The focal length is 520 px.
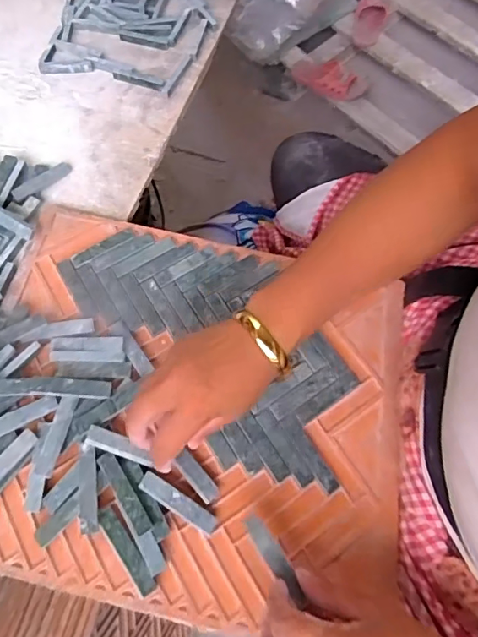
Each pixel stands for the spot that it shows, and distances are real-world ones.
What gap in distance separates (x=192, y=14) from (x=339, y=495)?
530 mm

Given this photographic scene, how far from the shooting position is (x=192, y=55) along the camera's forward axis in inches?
21.63

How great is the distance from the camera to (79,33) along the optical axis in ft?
1.80

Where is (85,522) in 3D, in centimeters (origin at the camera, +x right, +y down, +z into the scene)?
(-11.3, 13.8, 40.2)

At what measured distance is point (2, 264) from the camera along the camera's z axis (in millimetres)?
459

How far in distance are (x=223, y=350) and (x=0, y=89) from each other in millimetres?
401

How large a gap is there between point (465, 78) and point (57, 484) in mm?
1095

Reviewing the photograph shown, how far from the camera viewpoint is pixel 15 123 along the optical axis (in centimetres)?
51.4

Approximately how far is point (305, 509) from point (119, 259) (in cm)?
25.5

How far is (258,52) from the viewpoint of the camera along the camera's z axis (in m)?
1.01

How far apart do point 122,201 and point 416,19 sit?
3.259ft

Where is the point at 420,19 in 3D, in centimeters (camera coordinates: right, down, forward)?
(41.7, -70.1, 111.9)

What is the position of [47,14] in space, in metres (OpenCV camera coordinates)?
(-0.235, -0.374, 0.559)

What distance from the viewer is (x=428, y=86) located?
1032 mm

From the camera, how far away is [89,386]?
42.9 centimetres

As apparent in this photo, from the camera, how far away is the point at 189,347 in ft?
1.30

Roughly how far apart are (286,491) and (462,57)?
102.9cm

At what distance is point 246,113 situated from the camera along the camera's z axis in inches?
41.83
